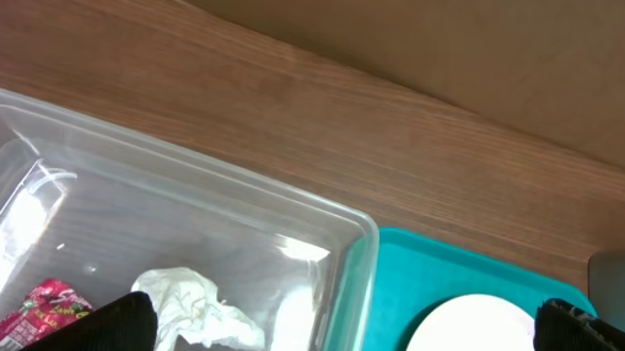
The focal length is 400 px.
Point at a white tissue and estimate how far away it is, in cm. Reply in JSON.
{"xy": [194, 318], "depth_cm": 31.3}
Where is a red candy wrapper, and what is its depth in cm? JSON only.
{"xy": [55, 307], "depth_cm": 30.4}
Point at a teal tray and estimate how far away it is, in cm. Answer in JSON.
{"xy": [429, 271], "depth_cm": 43.0}
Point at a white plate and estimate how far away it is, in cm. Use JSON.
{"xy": [470, 350], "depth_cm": 41.0}
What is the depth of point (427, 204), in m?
0.465
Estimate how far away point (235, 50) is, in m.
0.471
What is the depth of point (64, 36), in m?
0.423
